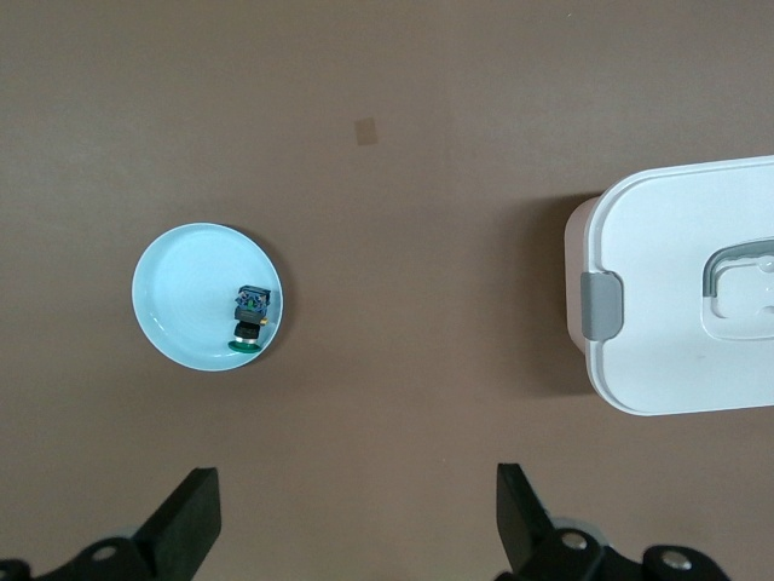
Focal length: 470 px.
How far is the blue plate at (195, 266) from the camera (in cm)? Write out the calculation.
Actual size ≈ 18.2 cm
Opposite edges: (132, 297), (281, 297)
Size in the image = 281 − 132 = 149 px
Depth = focal length × actual size / size in the image = 470 × 18.2 / 149 = 57.4 cm
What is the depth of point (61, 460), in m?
0.633
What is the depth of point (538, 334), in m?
0.596
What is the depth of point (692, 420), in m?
0.618
